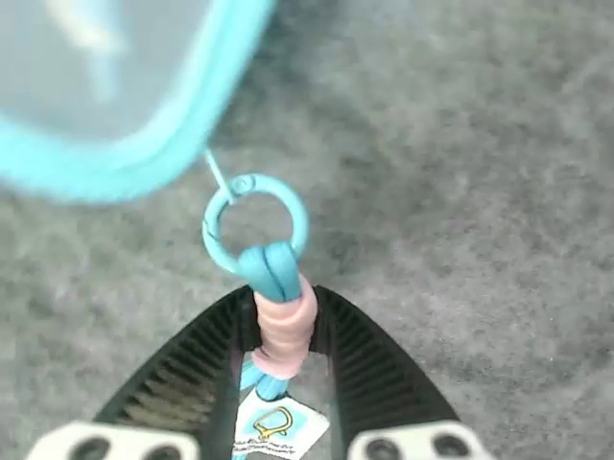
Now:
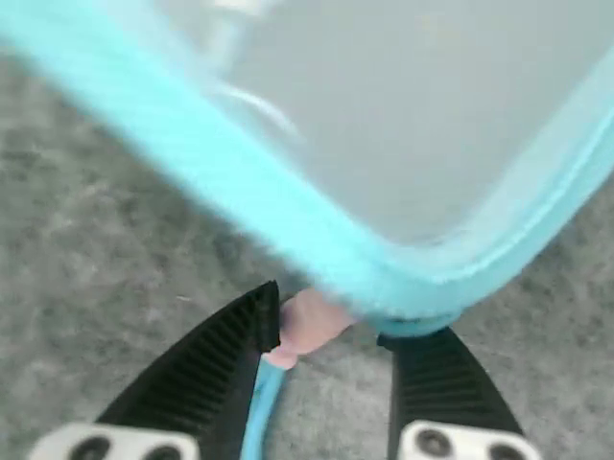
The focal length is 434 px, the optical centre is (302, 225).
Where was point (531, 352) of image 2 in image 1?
[362, 223]
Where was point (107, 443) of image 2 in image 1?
on the gripper
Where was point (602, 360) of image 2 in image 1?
[430, 219]
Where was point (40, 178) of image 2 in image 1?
out of view
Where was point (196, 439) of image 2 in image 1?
on the gripper
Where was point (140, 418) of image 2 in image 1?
on the gripper
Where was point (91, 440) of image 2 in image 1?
on the gripper
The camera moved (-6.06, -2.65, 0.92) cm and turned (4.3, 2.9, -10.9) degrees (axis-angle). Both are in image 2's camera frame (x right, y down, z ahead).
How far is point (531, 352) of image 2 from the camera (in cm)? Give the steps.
Same point in image 1: (362, 223)
Lens distortion: small
Corrected for the turn = (362, 223) rotated by (-4.3, -2.9, 10.9) degrees = (336, 265)
Disparity in x = 336 - 531 = -195 px
Pixels from centre = 336 - 302 = 34 px
Depth = (focal length · move right - pixels from centre · move ahead) / disparity = (434 · (-6.06) - 34 · 0.92) / (-195) = (-2630.04 - 31.28) / (-195) = -2661.32 / (-195) = 13.6 cm
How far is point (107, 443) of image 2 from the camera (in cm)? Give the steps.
Same point in image 1: it moves with the camera, so can't triangulate
Depth ≈ 7.2 cm
